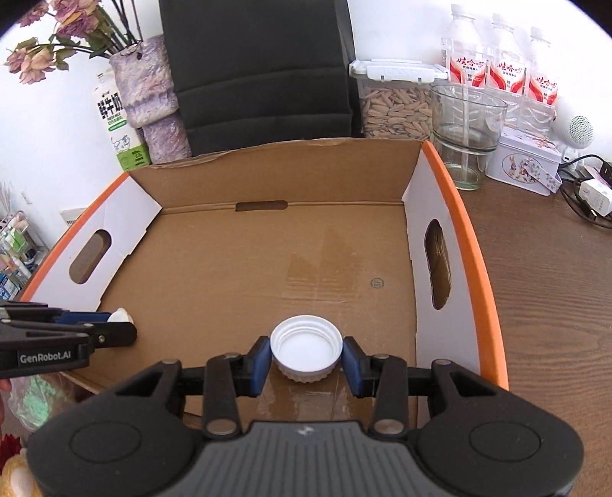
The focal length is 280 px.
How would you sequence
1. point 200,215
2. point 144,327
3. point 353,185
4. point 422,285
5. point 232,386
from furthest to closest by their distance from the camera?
point 200,215
point 353,185
point 144,327
point 422,285
point 232,386

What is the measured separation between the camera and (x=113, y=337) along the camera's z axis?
0.17 m

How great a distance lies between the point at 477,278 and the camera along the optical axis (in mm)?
112

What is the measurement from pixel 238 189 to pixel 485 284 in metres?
0.24

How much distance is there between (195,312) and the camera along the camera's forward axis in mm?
213

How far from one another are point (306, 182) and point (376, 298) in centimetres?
12.9

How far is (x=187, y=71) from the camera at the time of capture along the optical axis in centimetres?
29.9

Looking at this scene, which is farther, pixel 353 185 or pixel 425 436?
pixel 353 185

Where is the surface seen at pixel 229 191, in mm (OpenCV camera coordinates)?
(-80, -88, 279)

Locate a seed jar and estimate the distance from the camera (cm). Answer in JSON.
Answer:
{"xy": [397, 99], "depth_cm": 27.7}

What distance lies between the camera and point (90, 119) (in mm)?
502

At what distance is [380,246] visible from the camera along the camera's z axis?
231 millimetres

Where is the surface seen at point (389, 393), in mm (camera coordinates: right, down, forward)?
(23, 32, 71)

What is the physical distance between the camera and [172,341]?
19.6cm

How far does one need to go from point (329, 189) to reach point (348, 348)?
181mm

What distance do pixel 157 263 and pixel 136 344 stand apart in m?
0.09

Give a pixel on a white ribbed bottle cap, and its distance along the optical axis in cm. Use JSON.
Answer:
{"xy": [306, 350], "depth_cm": 14.2}

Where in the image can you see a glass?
(466, 133)

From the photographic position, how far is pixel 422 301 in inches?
7.00

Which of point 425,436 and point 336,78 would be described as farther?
point 336,78
